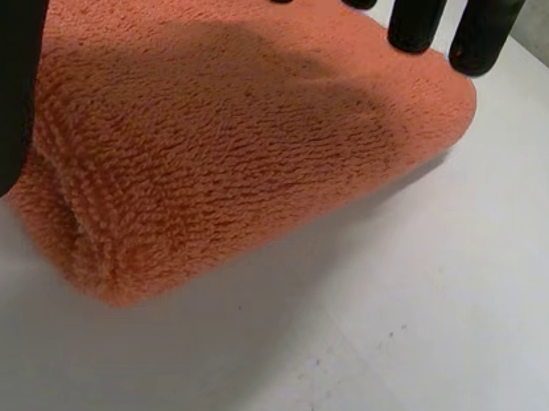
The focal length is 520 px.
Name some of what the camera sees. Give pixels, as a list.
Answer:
- towel (207, 137)

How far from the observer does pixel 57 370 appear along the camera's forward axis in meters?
0.139

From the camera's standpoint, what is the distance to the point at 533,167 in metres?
0.320

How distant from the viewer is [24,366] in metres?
0.137

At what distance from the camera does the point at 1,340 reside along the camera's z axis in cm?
13.8

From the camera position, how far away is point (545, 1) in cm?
56.2

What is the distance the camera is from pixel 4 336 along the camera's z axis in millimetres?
138

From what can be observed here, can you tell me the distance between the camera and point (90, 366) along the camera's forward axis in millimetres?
143
